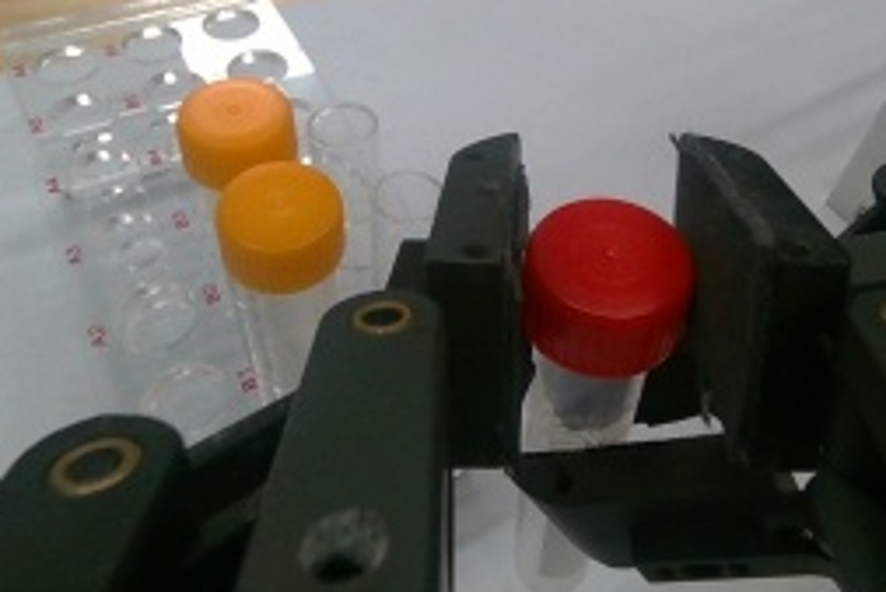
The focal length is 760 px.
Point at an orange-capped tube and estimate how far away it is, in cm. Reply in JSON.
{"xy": [236, 117], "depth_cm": 13.8}
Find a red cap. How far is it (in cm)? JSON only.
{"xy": [607, 267], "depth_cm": 9.7}
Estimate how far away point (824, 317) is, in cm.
7.7
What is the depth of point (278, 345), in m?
0.143
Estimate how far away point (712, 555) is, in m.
0.102
